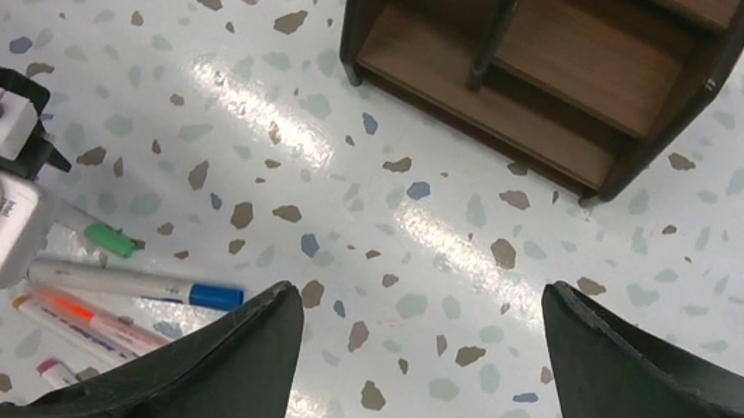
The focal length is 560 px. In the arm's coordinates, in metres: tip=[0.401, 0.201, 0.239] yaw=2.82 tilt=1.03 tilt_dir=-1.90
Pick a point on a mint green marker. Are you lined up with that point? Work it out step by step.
Mint green marker: pixel (102, 235)
Going straight down, the gripper lands at: (416, 301)
Gap right in the picture: about -0.207 m
Gap up in the picture: about 0.042 m
Picture right, in the arm's axes = (cos(yaw), sin(yaw)) = (cos(2.82), sin(2.82)) = (-0.949, 0.316)
Picture up, in the arm's axes = (-sin(yaw), cos(yaw)) = (-0.316, -0.949)
Move = gap right * picture right + gap up * picture up = -0.207 * (-0.949, 0.316) + 0.042 * (-0.316, -0.949) = (0.183, -0.105) m
New position = tip + move = (0.401, 0.201) + (0.183, -0.105) = (0.584, 0.096) m
Length of the move = sqrt(0.183^2 + (-0.105)^2) = 0.211 m
Lined up (within 0.02 m)? 0.211 >= 0.02, so no
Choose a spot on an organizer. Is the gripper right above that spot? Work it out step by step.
Organizer: pixel (575, 52)
Going straight down, the gripper lands at: (416, 301)
Gap right in the picture: about 0.085 m
Gap up in the picture: about 0.131 m
Picture right, in the arm's axes = (cos(yaw), sin(yaw)) = (cos(2.82), sin(2.82)) = (-0.949, 0.316)
Picture up, in the arm's axes = (-sin(yaw), cos(yaw)) = (-0.316, -0.949)
Move = gap right * picture right + gap up * picture up = 0.085 * (-0.949, 0.316) + 0.131 * (-0.316, -0.949) = (-0.122, -0.097) m
New position = tip + move = (0.401, 0.201) + (-0.122, -0.097) = (0.279, 0.104) m
Length of the move = sqrt((-0.122)^2 + (-0.097)^2) = 0.156 m
Lined up (within 0.02 m)? 0.156 >= 0.02, so no
